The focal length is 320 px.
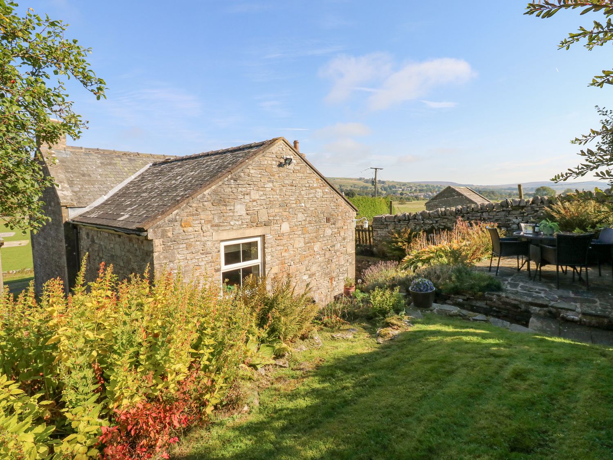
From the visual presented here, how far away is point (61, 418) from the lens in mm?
3010

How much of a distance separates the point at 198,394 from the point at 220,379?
11.3 inches

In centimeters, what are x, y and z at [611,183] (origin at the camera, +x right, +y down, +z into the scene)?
(212, -32, 221)

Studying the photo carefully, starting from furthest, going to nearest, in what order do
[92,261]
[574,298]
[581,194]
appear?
[92,261] → [574,298] → [581,194]

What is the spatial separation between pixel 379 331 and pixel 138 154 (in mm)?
11351

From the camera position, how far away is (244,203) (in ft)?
26.9

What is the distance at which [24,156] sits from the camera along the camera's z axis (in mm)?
5000

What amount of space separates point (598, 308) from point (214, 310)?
7448 millimetres

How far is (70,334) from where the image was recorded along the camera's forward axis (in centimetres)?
283

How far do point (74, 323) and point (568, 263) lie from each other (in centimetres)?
960

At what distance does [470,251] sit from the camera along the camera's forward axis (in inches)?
439

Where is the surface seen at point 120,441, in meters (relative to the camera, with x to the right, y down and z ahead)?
(-1.79, 2.03, 3.07)

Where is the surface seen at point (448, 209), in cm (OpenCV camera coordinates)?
(676, -98, 1523)

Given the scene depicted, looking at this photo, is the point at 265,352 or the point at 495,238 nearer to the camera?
the point at 265,352

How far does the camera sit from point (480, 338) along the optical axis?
5.88m

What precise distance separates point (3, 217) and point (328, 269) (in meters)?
8.19

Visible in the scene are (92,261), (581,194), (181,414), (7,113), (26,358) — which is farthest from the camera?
(92,261)

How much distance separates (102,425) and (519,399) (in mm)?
4378

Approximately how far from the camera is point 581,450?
281cm

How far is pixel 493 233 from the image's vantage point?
9.28m

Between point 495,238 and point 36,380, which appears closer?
point 36,380

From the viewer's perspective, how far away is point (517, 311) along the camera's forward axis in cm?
725

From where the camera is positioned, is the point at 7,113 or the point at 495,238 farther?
the point at 495,238
